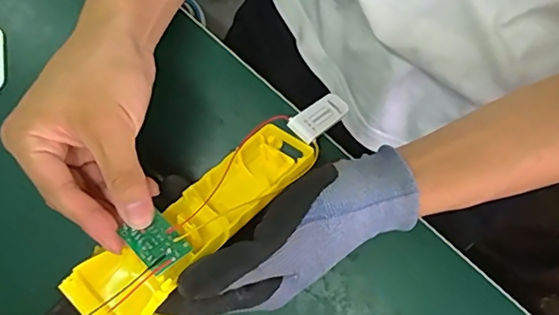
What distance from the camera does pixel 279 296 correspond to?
28.8cm

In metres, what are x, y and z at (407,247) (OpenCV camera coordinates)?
(0.086, 0.060, 0.347)

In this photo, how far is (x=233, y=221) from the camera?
302 millimetres

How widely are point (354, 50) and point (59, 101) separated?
0.870 ft

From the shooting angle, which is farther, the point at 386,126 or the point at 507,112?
the point at 386,126

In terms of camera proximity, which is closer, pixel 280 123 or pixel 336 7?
pixel 280 123

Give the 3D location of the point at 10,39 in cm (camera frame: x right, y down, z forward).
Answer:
(-19.8, -8.6, 38.8)

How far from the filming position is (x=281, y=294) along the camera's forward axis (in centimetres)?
28.7

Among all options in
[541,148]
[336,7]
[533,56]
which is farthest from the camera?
[336,7]

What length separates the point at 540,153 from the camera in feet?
1.03

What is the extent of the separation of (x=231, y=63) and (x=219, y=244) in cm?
13.5

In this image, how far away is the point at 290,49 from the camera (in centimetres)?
49.9

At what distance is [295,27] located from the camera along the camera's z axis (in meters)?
0.50

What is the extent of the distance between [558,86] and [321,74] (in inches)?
8.37

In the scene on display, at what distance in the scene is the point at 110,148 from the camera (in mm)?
284

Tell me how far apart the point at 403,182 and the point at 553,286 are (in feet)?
1.52

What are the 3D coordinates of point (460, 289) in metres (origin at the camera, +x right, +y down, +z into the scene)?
(0.118, 0.086, 0.337)

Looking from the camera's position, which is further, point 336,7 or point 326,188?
point 336,7

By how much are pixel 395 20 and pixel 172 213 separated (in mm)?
218

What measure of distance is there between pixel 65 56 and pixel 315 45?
0.25 m

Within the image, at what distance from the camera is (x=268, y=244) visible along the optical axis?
26.6 cm

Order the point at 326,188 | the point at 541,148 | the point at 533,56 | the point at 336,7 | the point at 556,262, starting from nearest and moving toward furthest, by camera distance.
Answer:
the point at 326,188, the point at 541,148, the point at 533,56, the point at 336,7, the point at 556,262

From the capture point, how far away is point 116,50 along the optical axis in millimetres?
293
